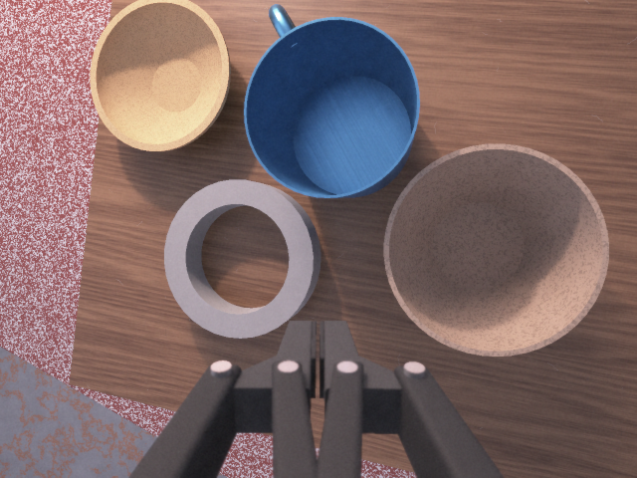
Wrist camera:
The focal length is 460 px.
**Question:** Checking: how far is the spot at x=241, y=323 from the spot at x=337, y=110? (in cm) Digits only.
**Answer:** 16.2

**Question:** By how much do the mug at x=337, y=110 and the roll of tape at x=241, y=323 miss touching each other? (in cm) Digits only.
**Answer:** 1.6

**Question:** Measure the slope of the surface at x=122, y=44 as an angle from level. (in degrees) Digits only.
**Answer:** 49

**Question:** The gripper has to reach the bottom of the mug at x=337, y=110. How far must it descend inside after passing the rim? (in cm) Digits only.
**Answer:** 7.8

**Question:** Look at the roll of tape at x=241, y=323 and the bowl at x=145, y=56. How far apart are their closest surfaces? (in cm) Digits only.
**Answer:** 3.2

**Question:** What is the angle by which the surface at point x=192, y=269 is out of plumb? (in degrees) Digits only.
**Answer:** 0

